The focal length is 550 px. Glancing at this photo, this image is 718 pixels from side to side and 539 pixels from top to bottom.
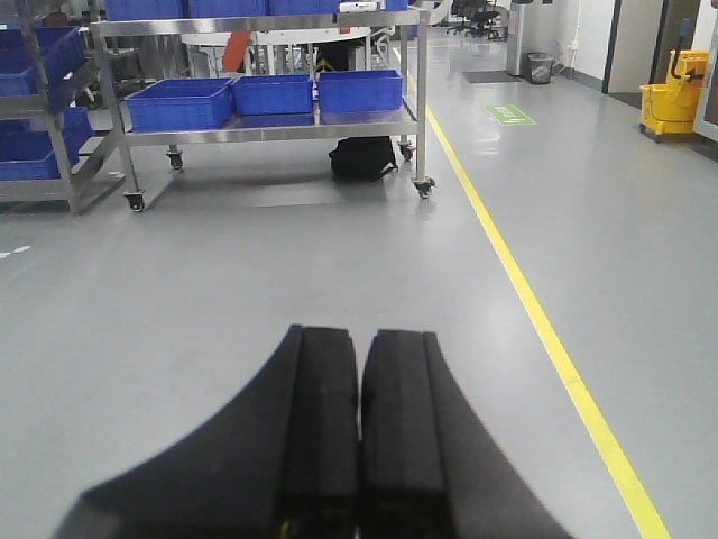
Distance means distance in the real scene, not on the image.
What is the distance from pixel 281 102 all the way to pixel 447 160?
1.066 metres

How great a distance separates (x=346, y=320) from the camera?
5.832 feet

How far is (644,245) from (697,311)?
49.8 cm

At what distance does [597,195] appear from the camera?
2728 millimetres

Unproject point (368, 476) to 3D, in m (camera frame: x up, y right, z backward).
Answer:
(-0.033, 0.003, -0.079)

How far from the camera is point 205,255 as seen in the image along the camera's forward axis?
2.253m

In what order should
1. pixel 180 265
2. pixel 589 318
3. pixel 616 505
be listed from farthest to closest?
pixel 180 265 > pixel 589 318 > pixel 616 505

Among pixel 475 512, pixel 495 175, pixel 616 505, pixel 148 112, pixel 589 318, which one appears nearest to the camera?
pixel 475 512

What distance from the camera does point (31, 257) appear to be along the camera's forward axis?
2.293 meters

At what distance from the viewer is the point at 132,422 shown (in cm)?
138.7

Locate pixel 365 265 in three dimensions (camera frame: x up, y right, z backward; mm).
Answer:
(-79, 70, -2123)

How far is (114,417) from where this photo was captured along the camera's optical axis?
140.7 cm

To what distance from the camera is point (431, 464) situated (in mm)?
80

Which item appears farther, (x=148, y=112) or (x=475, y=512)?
(x=148, y=112)

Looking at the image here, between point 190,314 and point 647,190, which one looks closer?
point 190,314

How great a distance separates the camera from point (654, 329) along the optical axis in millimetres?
1680

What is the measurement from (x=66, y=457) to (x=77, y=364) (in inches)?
14.94

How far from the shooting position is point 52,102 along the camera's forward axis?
254.3cm

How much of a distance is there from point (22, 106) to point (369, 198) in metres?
1.639

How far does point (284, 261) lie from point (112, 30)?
1279 mm

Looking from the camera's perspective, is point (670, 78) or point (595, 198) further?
point (670, 78)

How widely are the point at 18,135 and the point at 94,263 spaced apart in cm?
114.8

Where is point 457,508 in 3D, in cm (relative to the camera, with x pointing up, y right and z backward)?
(-3.4, 1.4, -7.2)
